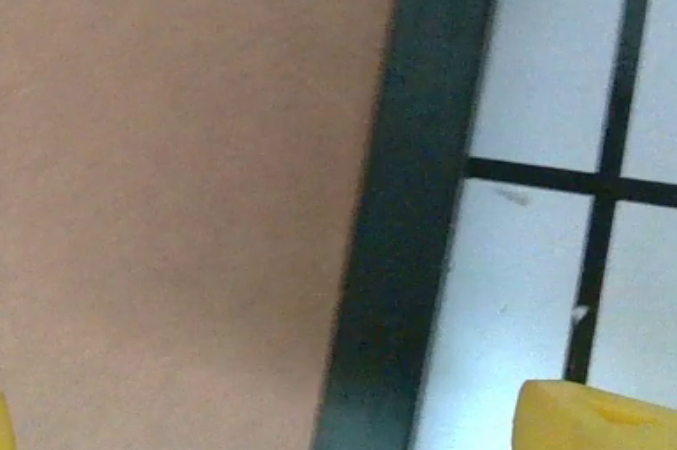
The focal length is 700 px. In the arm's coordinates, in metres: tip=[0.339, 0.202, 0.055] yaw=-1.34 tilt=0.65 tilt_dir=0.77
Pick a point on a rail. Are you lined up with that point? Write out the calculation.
Rail: pixel (429, 178)
Spot straight below the gripper: (323, 376)
Offset right in the image ≈ 0.019 m
Offset up in the image ≈ 0.034 m
Image right, in the arm's axes = (cos(yaw), sin(yaw)) = (cos(-1.34), sin(-1.34)) = (0.229, -0.973)
Image up, in the arm's axes = (-sin(yaw), cos(yaw)) = (0.973, 0.229)
Move = offset right × image right + offset up × image up = 0.019 × (0.229, -0.973) + 0.034 × (0.973, 0.229) = (0.037, -0.011) m
Goal = tip + move = (0.339, 0.202) + (0.037, -0.011) = (0.376, 0.191) m
Distance to move = √(0.037² + (-0.011)²) = 0.039 m
Lined up (within 0.02 m)? 0.039 ≥ 0.02, so no
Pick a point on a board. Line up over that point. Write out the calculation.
Board: pixel (36, 55)
Spot straight below the gripper: (323, 376)
Offset right in the image ≈ -0.066 m
Offset up in the image ≈ 0.066 m
Image right, in the arm's axes = (cos(yaw), sin(yaw)) = (cos(-1.34), sin(-1.34)) = (0.229, -0.973)
Image up, in the arm's axes = (-sin(yaw), cos(yaw)) = (0.973, 0.229)
Move = offset right × image right + offset up × image up = -0.066 × (0.229, -0.973) + 0.066 × (0.973, 0.229) = (0.049, 0.079) m
Goal = tip + move = (0.339, 0.202) + (0.049, 0.079) = (0.388, 0.281) m
Distance to move = √(0.049² + 0.079²) = 0.093 m
Lined up to begin with (within 0.02 m)? 0.093 ≥ 0.02, so no
